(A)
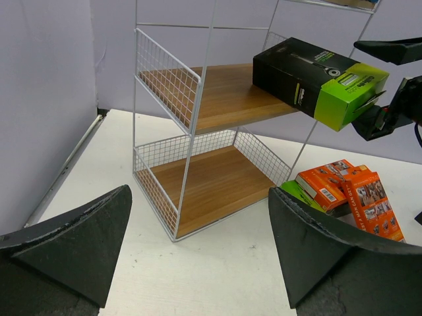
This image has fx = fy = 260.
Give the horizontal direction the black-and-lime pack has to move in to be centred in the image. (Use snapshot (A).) Left
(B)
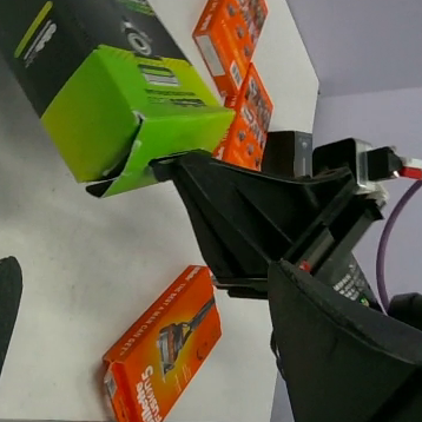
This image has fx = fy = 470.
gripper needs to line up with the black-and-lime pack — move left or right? Left
